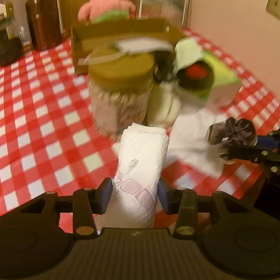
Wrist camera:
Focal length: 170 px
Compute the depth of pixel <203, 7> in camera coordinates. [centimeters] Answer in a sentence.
Pixel <203, 7> lies at roughly 51.1 cm from the camera.

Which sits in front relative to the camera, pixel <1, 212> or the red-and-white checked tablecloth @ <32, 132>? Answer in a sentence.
Looking at pixel <1, 212> and the red-and-white checked tablecloth @ <32, 132>, the camera sits closer to pixel <1, 212>.

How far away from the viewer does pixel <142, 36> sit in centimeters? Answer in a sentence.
Pixel <142, 36> sits 52.5 cm from the camera.

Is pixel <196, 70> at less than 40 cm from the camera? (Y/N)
Y

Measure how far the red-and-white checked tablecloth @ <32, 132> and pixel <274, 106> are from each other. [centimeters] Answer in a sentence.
The distance separating the red-and-white checked tablecloth @ <32, 132> and pixel <274, 106> is roughly 65.3 cm.

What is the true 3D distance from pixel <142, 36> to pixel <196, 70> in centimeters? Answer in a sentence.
The straight-line distance between pixel <142, 36> and pixel <196, 70> is 34.1 cm.

